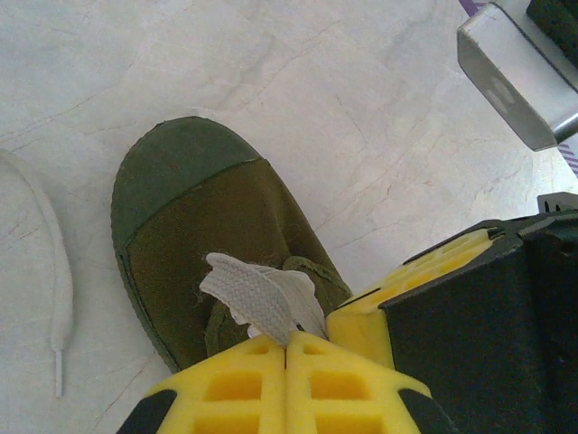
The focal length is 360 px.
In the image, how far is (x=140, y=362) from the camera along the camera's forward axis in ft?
0.56

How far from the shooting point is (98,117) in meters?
0.20

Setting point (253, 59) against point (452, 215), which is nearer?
point (253, 59)

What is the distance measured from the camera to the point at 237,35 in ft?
0.85

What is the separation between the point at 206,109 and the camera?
0.751 ft

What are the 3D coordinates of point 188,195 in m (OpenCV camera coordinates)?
(-0.045, -0.011, 0.167)

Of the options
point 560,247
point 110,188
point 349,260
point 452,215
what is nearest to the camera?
point 560,247

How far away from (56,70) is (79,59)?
0.01 meters

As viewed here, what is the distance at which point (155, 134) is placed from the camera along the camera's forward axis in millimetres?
170

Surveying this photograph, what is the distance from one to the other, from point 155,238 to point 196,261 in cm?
2.1

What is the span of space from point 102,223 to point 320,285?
11.5 centimetres

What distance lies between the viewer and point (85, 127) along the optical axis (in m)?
0.19

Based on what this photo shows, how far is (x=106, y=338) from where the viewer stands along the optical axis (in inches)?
6.61

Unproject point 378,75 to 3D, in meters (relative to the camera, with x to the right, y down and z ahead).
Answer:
(0.087, -0.130, 0.323)

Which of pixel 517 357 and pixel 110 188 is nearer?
pixel 517 357

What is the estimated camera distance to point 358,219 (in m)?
0.26

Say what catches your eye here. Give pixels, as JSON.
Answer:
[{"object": "flat cream-white lace", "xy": [257, 294]}]
